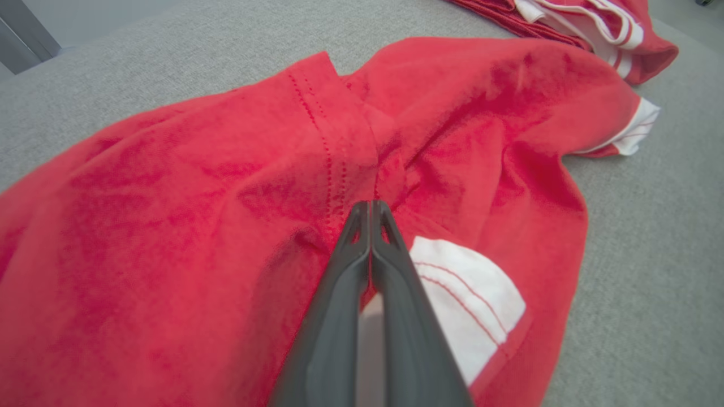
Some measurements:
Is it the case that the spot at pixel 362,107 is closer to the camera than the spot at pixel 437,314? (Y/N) N
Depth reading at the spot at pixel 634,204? 13.4 cm
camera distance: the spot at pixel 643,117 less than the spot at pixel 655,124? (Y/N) Y
